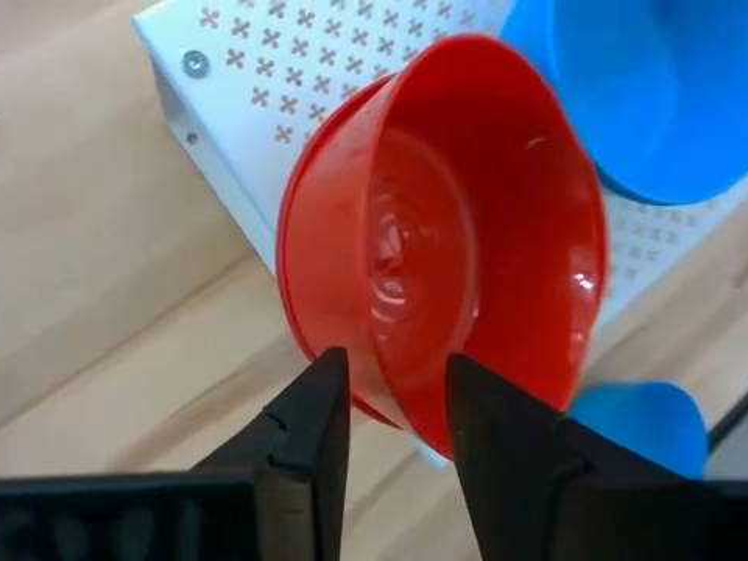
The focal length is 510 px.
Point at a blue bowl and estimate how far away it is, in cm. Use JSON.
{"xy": [645, 415], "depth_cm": 42.4}
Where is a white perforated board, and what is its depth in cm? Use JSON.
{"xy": [293, 52], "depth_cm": 19.2}
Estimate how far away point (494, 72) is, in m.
0.156
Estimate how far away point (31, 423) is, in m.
0.290
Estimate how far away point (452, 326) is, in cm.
19.5
